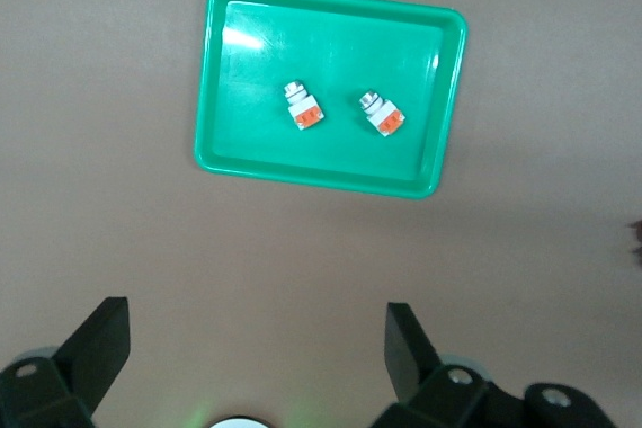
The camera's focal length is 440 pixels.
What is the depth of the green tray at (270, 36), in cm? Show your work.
Real span ≈ 33.6 cm
Edge pixels: (202, 74), (452, 106)
Span in pixels = √((452 - 202)² + (106 - 74)²) = 252 px
Depth = focal length × real span / span in pixels = 440 × 33.6 / 252 = 58.7 cm
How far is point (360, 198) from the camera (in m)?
0.631
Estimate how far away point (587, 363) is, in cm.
67.4
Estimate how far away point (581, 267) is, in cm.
64.3
